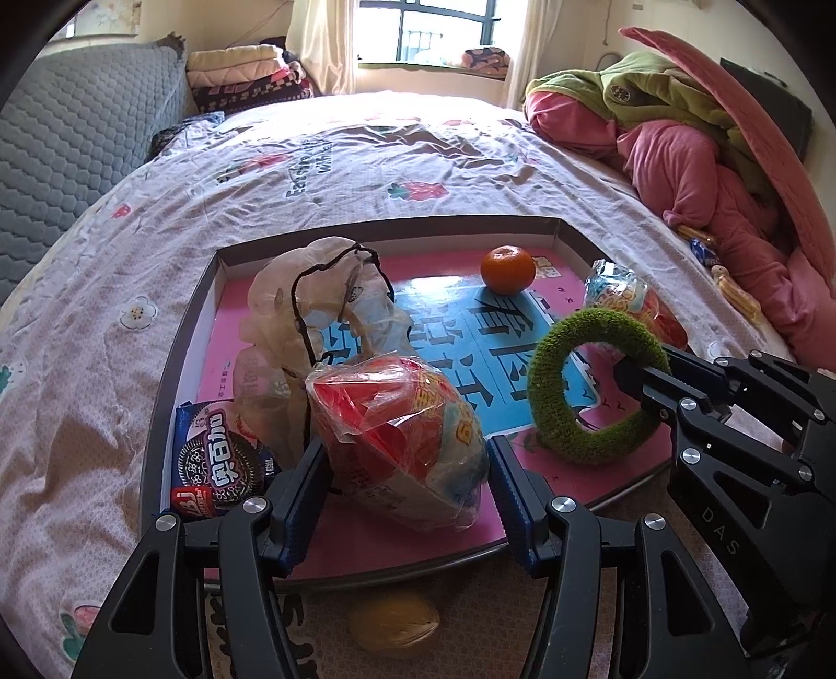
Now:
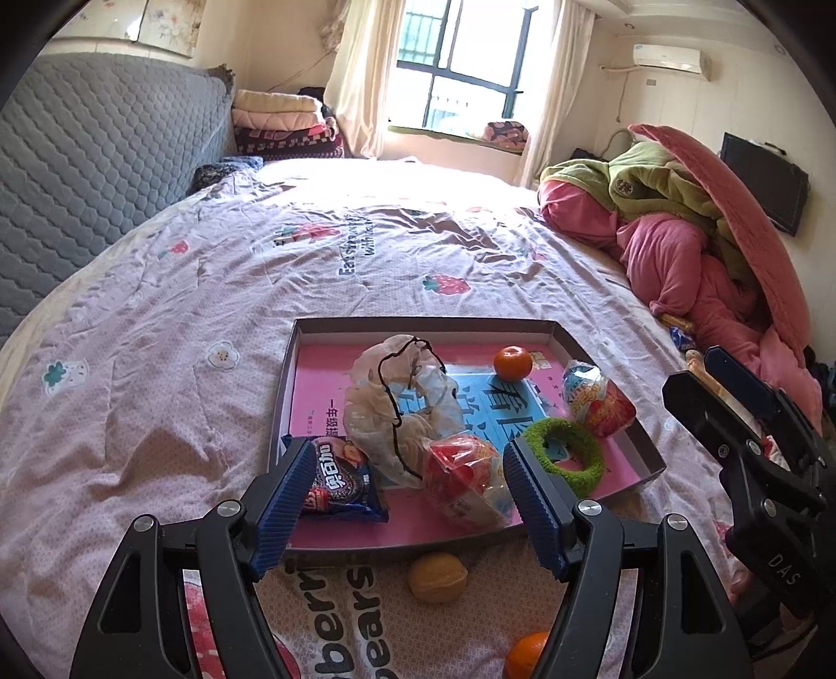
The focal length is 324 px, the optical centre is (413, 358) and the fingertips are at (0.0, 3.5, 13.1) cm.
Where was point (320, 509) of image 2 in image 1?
[205, 516]
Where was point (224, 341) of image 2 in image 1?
[140, 296]
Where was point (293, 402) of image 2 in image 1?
[207, 356]
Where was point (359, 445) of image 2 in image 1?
[261, 412]
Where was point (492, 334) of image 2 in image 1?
[478, 236]
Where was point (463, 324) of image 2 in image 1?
[438, 226]
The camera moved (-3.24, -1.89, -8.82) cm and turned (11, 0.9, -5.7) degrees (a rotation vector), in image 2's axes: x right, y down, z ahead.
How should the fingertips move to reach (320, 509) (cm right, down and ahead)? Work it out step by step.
Match in image 1: (205, 516)
Lens distortion: too large to triangulate
Estimated depth ≈ 16.9 cm
Right of the camera ≈ -5.4 cm
Down from the camera ≈ 8.8 cm
Offset = (right, down, depth) - fingertips = (-5.4, 8.8, 16.9) - (0.0, 3.5, 13.1) = (-5.4, 5.3, 3.8) cm
Would the fingertips close on that exact spot? no
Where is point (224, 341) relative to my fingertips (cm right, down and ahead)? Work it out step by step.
Match in image 1: (140, 296)
Lens distortion: too large to triangulate
Estimated depth ≈ 28.8 cm
Right of the camera ≈ -19.1 cm
Down from the camera ≈ -1.7 cm
Offset = (right, down, depth) - fingertips = (-19.1, -1.7, 28.8) - (0.0, 3.5, 13.1) = (-19.1, -5.2, 15.7) cm
Would the fingertips close on that exact spot? no
